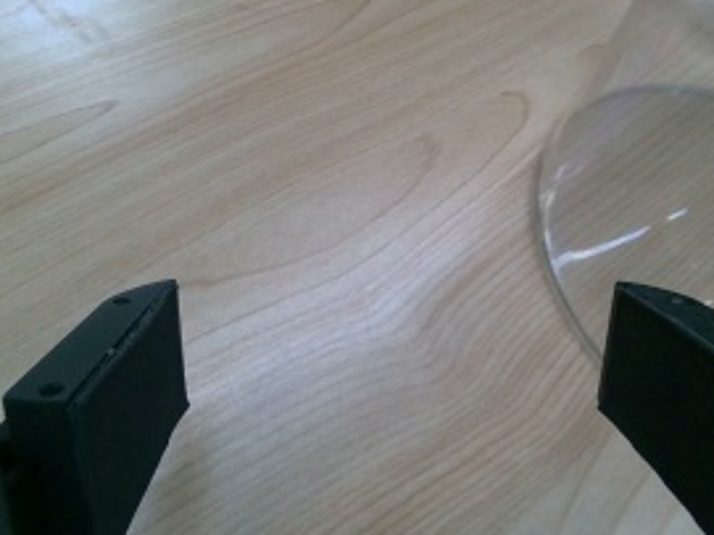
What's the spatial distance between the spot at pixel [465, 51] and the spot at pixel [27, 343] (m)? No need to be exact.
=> 0.16 m
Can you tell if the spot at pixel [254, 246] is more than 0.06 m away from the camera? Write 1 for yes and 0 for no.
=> 1
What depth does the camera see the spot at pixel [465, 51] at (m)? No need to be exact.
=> 0.20 m
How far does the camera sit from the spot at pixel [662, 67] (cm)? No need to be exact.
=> 22 cm
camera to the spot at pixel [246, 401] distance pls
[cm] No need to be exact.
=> 13 cm
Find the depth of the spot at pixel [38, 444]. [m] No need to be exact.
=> 0.06 m
